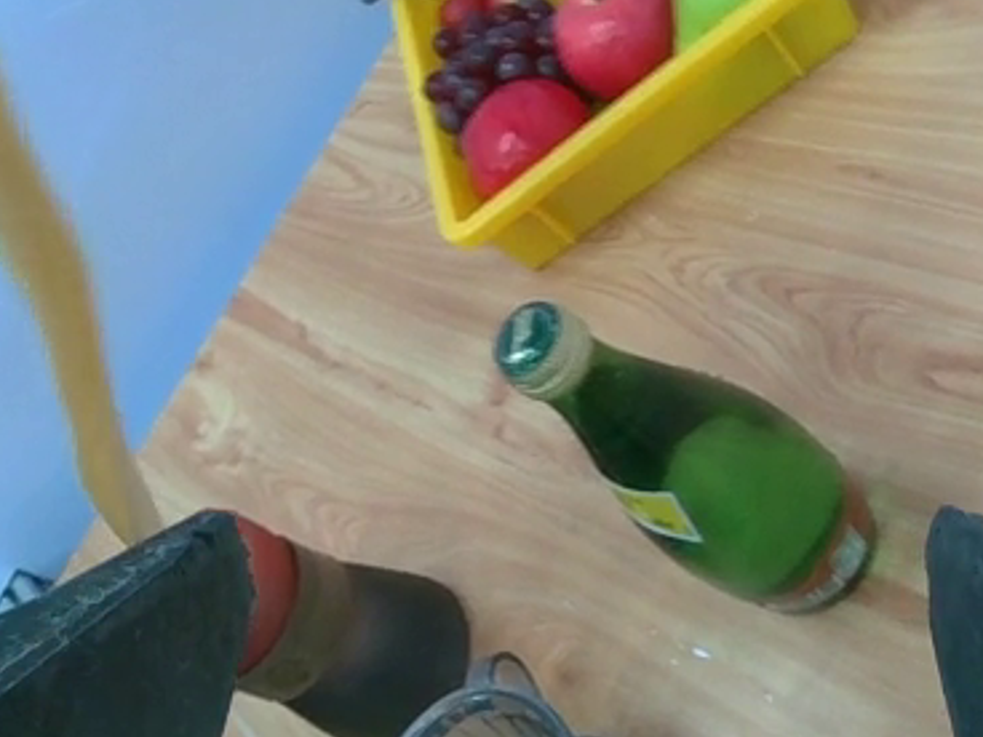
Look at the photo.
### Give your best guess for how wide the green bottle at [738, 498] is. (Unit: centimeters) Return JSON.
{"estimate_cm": 5.6}

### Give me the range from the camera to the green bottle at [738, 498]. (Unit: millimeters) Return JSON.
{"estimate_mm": 385}

